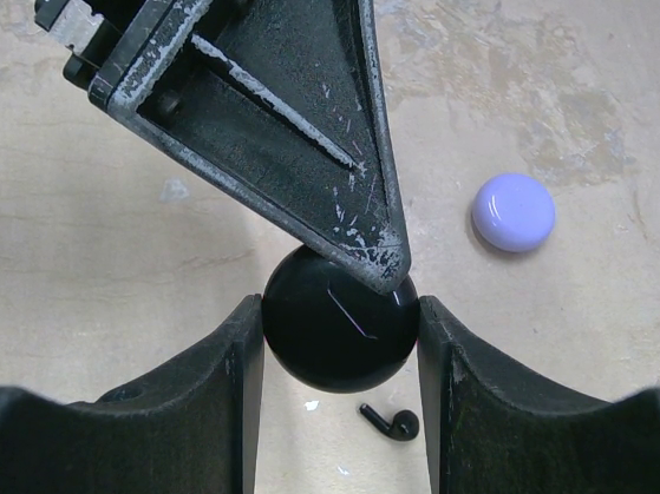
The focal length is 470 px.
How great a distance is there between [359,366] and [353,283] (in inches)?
0.97

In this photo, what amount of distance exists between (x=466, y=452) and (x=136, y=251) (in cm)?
24.1

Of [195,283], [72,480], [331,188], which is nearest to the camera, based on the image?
[72,480]

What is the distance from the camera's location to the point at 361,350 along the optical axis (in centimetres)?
13.5

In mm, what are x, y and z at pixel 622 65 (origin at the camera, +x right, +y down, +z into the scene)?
(219, -136, 337)

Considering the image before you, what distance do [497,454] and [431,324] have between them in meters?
0.053

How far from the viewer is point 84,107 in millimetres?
304

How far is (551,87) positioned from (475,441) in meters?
0.323

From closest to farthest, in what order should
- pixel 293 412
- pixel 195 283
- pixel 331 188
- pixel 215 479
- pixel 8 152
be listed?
pixel 215 479 < pixel 331 188 < pixel 293 412 < pixel 195 283 < pixel 8 152

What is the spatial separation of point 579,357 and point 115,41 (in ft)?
0.904

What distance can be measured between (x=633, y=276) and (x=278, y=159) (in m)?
0.266

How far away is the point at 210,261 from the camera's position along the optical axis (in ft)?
0.899

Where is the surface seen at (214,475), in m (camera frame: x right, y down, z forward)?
(-0.019, 0.039, 0.077)

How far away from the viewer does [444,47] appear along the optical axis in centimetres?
33.3

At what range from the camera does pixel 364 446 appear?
0.801 ft

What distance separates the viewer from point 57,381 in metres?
0.249

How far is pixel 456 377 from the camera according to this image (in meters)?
0.086

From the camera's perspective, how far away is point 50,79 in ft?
1.016

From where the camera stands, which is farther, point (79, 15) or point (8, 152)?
point (8, 152)

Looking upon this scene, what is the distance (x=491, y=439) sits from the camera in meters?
0.064

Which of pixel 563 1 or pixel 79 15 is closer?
pixel 79 15

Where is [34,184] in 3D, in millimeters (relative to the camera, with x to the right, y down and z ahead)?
(-178, -38, 285)

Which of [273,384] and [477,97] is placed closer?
[273,384]
